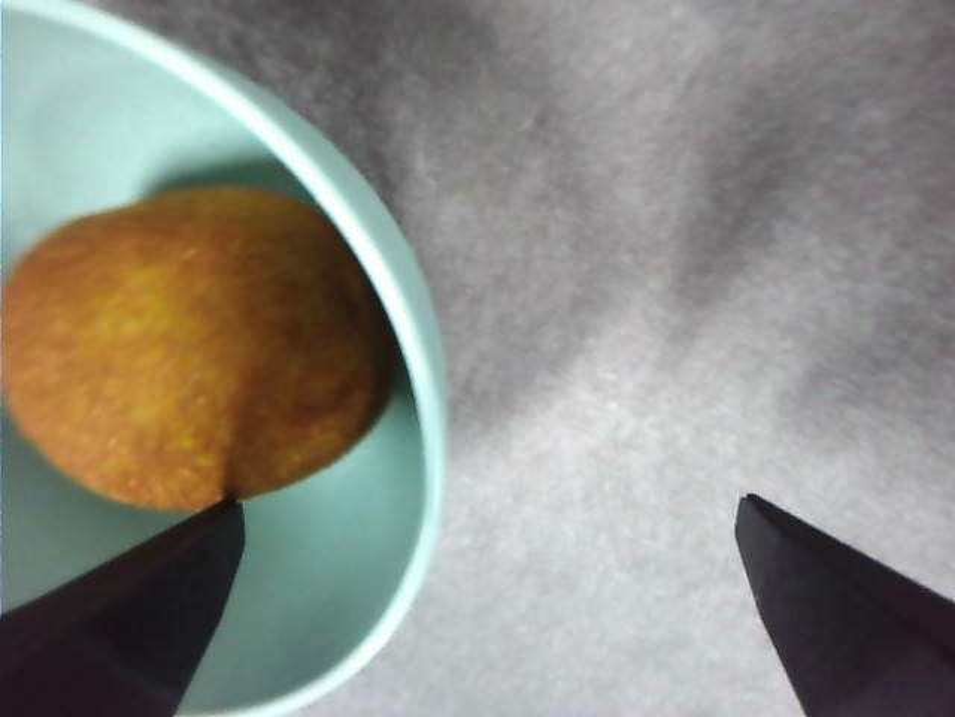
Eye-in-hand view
you're the gripper. is the teal-green bowl seen at (421, 360) less than 30 mm from your fingertips? -> No
To get the tool pointing straight at the dull-orange fruit seen at (187, 344), which way do I go and by how much? -> Left 47 mm, up 37 mm
depth from camera for the dull-orange fruit seen at (187, 344) -> 103 mm
